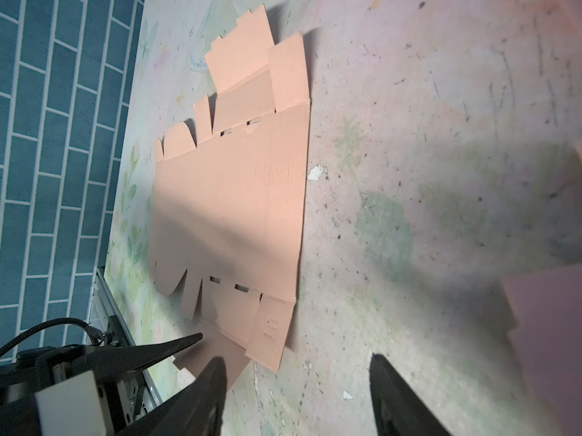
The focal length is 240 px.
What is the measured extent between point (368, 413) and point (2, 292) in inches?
30.45

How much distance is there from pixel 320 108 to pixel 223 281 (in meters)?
0.17

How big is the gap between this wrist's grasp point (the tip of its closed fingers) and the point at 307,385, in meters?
0.09

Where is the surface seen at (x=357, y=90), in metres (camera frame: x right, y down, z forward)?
(0.044, -0.078, 0.164)

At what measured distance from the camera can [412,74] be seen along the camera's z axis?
141mm

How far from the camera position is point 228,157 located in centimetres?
26.4

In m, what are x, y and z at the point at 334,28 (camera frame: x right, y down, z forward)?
(0.032, -0.128, 0.183)

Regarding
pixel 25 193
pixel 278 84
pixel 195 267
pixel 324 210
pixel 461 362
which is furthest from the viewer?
pixel 25 193

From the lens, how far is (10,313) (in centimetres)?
54.5

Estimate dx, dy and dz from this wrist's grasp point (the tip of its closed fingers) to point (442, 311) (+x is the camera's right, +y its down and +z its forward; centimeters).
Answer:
(7.4, -1.1, 2.6)

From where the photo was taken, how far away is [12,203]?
51.4 cm

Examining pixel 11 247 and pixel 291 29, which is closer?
pixel 291 29

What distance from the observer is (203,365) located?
0.21 meters

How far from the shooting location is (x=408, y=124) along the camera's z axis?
0.14m

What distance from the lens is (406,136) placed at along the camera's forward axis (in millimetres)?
139

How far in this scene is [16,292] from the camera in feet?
1.79

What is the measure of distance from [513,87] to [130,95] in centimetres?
74.0

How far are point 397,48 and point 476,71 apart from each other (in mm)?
47

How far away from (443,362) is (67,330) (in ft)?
2.75

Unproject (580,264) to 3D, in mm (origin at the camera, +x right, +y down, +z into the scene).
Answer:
(109, 16, 91)

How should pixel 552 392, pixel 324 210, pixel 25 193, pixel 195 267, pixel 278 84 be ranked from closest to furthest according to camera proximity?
pixel 552 392 < pixel 324 210 < pixel 278 84 < pixel 195 267 < pixel 25 193

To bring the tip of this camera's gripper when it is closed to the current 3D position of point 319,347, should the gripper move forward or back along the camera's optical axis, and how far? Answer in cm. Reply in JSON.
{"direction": "forward", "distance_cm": 7.1}

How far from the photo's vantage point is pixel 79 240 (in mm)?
603

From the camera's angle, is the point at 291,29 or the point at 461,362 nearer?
the point at 461,362

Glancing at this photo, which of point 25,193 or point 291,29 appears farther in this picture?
point 25,193

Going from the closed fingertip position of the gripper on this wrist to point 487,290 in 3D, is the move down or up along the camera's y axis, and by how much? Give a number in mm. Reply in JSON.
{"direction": "up", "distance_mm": 24}

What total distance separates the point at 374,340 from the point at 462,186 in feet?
0.29
